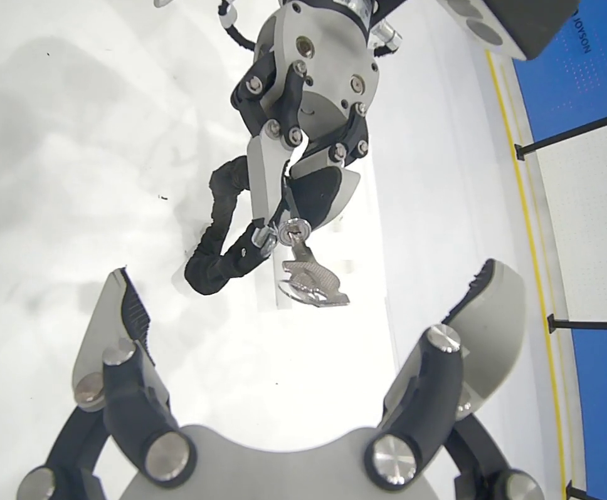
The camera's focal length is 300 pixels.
Is the spot at pixel (513,295) further away from the camera than the spot at pixel (410,46)? (Y/N)
Answer:
N
Find the real distance, not the image one, between the spot at pixel (468,235) and the spot at pixel (533,408).
Answer:
1.43 metres
depth of the spot at pixel (357,207)
Answer:
0.55 metres
Compute the depth of the spot at pixel (533,408) in camera coordinates.
Answer:
2.13 metres
Distance of the spot at pixel (508,450) from the lens?
Answer:
1.88 metres
Estimate the true distance between the spot at pixel (452,385) and the spot at pixel (357,207).
Answer:
0.49 metres
